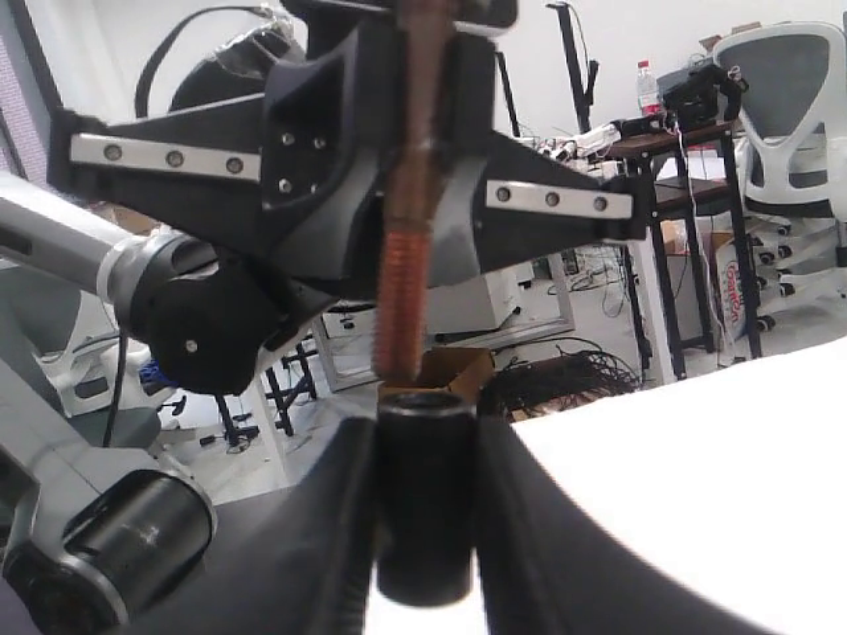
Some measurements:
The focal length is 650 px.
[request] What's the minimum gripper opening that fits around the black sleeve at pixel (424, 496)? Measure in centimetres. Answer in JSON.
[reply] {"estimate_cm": 1.6}
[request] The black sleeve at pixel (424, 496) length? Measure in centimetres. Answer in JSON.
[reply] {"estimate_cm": 3.4}
